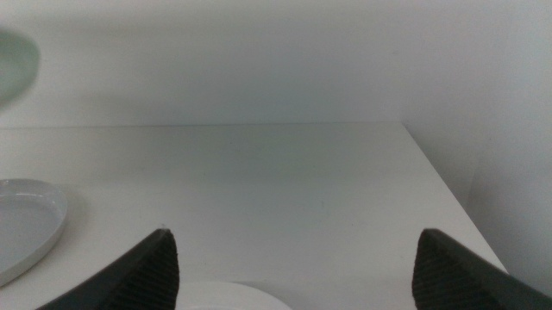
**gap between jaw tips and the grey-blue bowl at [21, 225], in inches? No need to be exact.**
about 15 inches

